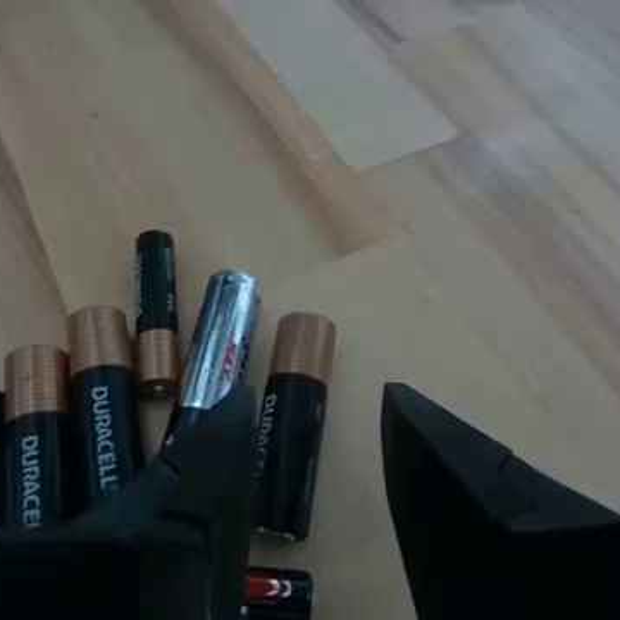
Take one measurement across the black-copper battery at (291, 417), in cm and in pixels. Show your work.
Actual span ≈ 4.9 cm
Opposite edges: (275, 534), (306, 314)
Span in the image = √((306 − 275)² + (534 − 314)²) = 222 px
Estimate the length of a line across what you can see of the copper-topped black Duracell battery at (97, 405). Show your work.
Actual span ≈ 1.3 cm
Opposite edges: (71, 408), (134, 401)
Span in the image = √((134 − 71)² + (408 − 401)²) = 63 px
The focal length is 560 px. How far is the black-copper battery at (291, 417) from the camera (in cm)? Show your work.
Depth = focal length × actual span / span in the image = 560 × 4.9 / 222 = 12.4 cm
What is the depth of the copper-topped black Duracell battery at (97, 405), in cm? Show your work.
Depth = focal length × actual span / span in the image = 560 × 1.3 / 63 = 11.6 cm
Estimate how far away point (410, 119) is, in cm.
18.4
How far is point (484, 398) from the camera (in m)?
0.133
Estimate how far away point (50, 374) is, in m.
0.122
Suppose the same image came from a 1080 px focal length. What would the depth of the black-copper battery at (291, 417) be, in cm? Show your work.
Depth = focal length × actual span / span in the image = 1080 × 4.9 / 222 = 23.8 cm
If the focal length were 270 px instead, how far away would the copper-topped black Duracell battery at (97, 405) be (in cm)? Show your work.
Depth = focal length × actual span / span in the image = 270 × 1.3 / 63 = 5.6 cm
